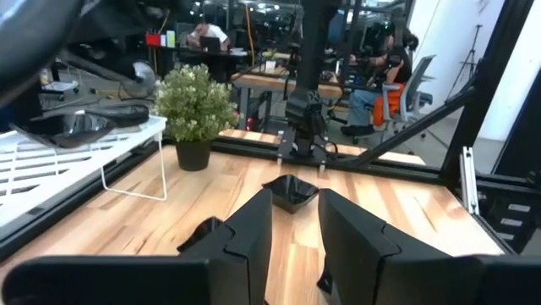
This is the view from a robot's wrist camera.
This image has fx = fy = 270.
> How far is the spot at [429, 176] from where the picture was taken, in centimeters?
64.7
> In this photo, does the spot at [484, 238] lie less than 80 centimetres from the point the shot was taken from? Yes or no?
yes
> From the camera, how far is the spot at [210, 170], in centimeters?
61.1
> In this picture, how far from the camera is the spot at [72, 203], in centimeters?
44.0
